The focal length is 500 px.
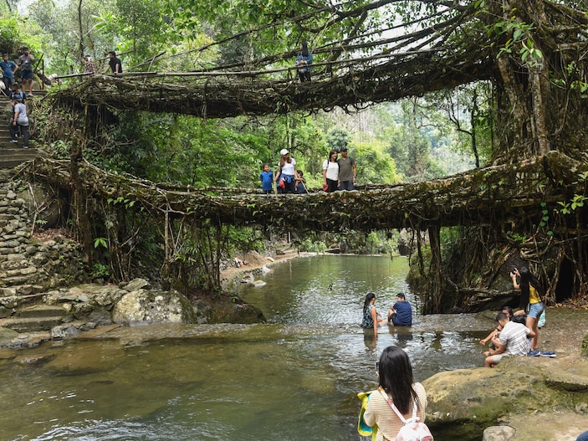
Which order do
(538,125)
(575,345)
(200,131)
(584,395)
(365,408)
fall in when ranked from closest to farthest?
(365,408) → (584,395) → (575,345) → (538,125) → (200,131)

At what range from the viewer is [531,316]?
7.32 meters

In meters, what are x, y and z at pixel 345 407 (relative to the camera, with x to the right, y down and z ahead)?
(0.66, 2.37, 6.44)

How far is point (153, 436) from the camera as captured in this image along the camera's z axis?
5889mm

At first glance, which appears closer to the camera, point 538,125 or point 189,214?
point 538,125

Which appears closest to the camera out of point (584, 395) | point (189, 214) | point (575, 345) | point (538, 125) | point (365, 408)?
point (365, 408)

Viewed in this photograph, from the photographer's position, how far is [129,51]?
688 inches

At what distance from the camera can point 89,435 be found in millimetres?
5966

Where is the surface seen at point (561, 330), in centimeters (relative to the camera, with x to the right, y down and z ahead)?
(461, 190, 844)

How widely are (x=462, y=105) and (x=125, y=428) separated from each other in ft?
49.6

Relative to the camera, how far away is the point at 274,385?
24.0 feet

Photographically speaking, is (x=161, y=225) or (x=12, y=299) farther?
(x=161, y=225)

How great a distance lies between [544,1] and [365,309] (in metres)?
7.62

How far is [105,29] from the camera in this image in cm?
1878

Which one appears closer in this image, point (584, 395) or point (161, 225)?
point (584, 395)

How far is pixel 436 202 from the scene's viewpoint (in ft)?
35.1

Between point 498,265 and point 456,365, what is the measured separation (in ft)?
13.1

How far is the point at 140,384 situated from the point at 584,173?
8695mm

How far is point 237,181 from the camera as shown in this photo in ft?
60.3

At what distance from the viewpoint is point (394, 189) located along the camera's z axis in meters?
11.1

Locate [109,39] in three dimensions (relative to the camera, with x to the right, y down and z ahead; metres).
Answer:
(-7.12, -7.00, 19.75)

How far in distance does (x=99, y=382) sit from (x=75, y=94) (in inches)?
395

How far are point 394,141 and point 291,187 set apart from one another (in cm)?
3632
